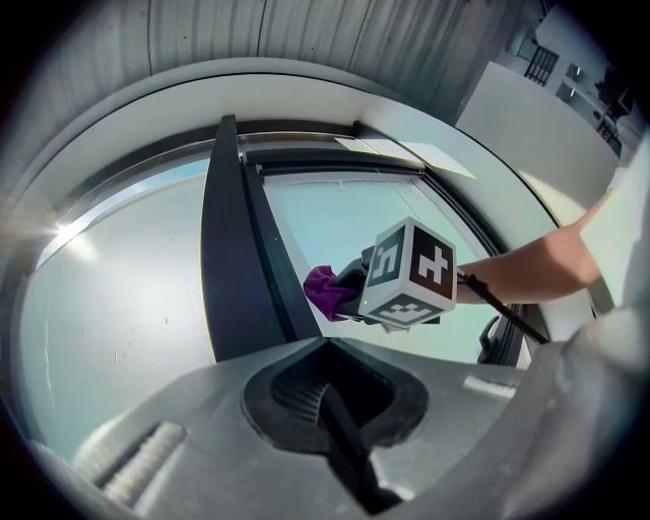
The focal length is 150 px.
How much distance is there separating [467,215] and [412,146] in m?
0.524

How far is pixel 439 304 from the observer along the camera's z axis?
4.22 inches

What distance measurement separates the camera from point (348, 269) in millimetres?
247

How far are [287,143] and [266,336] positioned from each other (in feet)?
3.571

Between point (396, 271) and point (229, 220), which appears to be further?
point (229, 220)

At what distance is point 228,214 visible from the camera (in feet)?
0.698

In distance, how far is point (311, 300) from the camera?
252 mm

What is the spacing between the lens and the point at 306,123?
0.850 m

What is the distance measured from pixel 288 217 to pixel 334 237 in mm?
134

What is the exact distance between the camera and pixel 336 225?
1.386ft

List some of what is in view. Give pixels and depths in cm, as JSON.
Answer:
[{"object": "post", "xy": [236, 265], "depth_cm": 17.5}, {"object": "cloth", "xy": [325, 291], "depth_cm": 24.8}]

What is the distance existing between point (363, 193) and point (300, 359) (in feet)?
1.929

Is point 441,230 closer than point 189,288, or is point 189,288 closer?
point 189,288

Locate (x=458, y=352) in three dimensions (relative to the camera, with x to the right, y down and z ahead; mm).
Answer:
(352, 244, 305)

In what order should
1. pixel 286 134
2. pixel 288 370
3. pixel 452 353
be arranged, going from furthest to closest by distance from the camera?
pixel 286 134
pixel 452 353
pixel 288 370

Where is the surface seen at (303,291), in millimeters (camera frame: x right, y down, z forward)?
(-36, 41, 212)

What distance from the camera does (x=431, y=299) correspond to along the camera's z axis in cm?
10.6

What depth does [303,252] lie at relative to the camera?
13.77 inches
